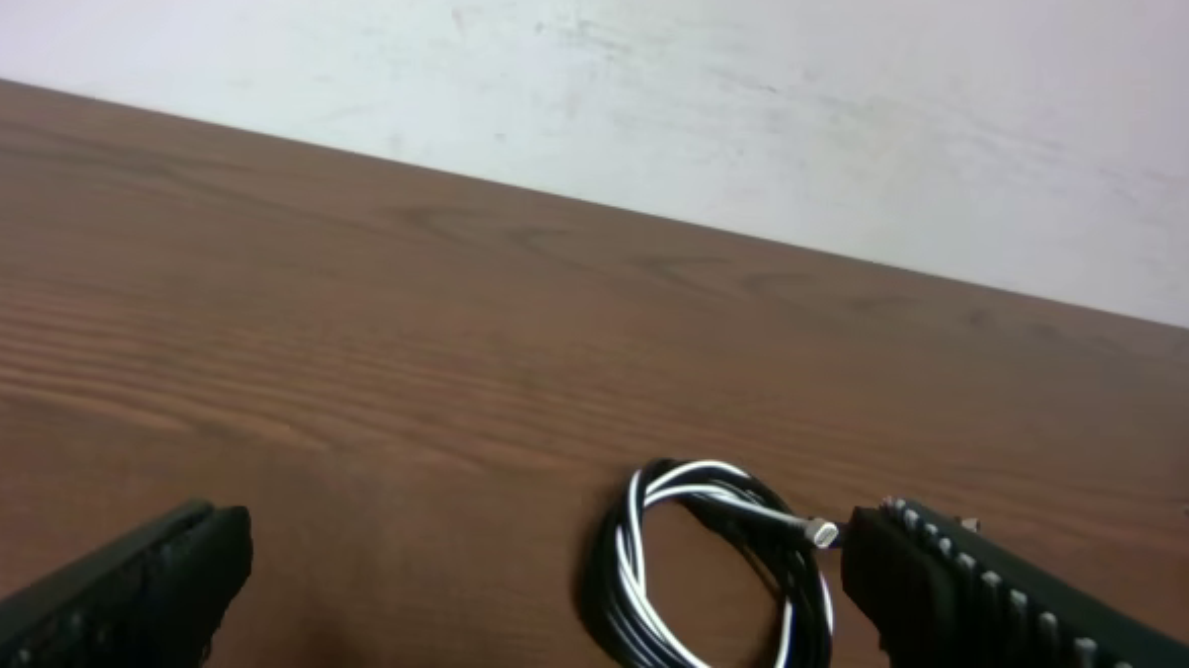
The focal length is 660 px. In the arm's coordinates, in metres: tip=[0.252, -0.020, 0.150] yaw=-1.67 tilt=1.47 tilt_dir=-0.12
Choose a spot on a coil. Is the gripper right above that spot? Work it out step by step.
Coil: at (624, 567)
Where the gripper would land: below the image
Gap right in the image ~ 0.066 m
Gap up in the image ~ 0.104 m
Image right, in the arm's axes = (cos(yaw), sin(yaw)) = (cos(-1.67), sin(-1.67)) = (-0.099, -0.995)
Image up, in the arm's axes = (-sin(yaw), cos(yaw)) = (0.995, -0.099)
Move = gap right * image right + gap up * image up = 0.066 * (-0.099, -0.995) + 0.104 * (0.995, -0.099) = (0.097, -0.076) m
Goal = tip + move = (0.252, -0.020) + (0.097, -0.076) = (0.349, -0.096) m
Distance to move = sqrt(0.097**2 + (-0.076)**2) = 0.123 m
Lined up (within 0.02 m)? 0.123 >= 0.02, so no
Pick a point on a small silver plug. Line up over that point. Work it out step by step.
Small silver plug: at (823, 533)
Where the gripper would land: below the image
Gap right in the image ~ 0.161 m
Gap up in the image ~ 0.135 m
Image right, in the arm's axes = (cos(yaw), sin(yaw)) = (cos(-1.67), sin(-1.67)) = (-0.099, -0.995)
Image up, in the arm's axes = (-sin(yaw), cos(yaw)) = (0.995, -0.099)
Move = gap right * image right + gap up * image up = 0.161 * (-0.099, -0.995) + 0.135 * (0.995, -0.099) = (0.118, -0.174) m
Goal = tip + move = (0.252, -0.020) + (0.118, -0.174) = (0.370, -0.194) m
Distance to move = sqrt(0.118**2 + (-0.174)**2) = 0.210 m
Lined up to begin with (within 0.02 m)? 0.210 >= 0.02, so no
